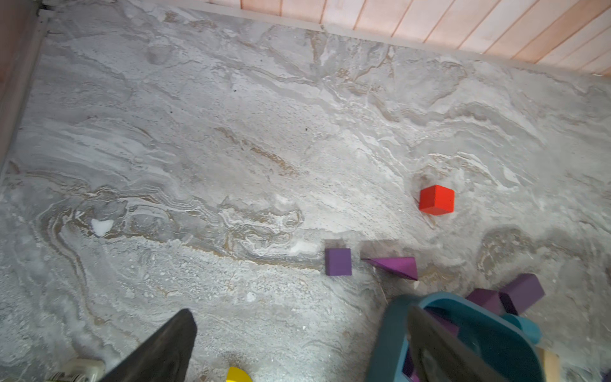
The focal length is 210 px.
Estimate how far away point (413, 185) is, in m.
0.313
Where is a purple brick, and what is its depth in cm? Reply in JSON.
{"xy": [523, 292], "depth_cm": 29.2}
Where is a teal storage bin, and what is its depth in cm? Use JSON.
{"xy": [495, 338], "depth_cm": 24.9}
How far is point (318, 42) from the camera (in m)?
0.339
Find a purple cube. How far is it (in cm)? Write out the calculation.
Location: (338, 259)
Endpoints: (325, 262), (351, 261)
Apparent size = √((351 - 325)² + (262 - 261)²) = 26 px
Real size ≈ 3.1 cm
Distance = focal length × real size / apparent size = 210 × 3.1 / 26 = 25.0 cm
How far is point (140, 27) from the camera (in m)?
0.291
